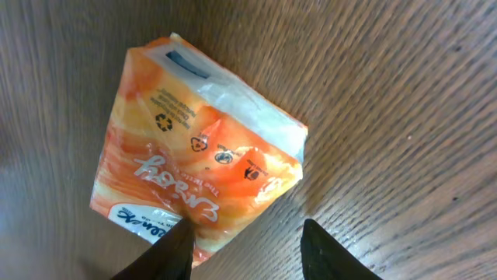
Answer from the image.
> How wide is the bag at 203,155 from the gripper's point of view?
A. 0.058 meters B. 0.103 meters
A
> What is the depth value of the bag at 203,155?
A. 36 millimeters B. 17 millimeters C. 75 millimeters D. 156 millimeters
C
